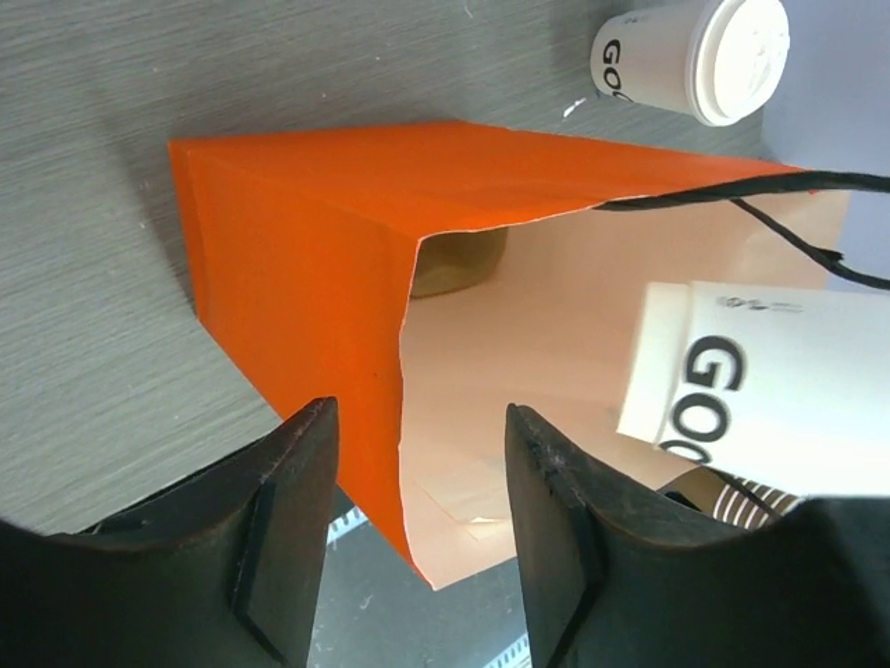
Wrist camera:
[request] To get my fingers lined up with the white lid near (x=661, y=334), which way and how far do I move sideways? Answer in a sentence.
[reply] Laterally, the white lid near (x=661, y=334) lies away from the gripper tips by 85 millimeters to the right.
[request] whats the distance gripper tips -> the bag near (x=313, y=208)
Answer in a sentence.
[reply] Distance from the claw tips to the bag near (x=313, y=208) is estimated at 74 millimeters.
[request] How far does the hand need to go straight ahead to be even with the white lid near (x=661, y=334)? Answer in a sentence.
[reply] The remaining forward travel before the fingers are even with the white lid near (x=661, y=334) is 57 millimeters.
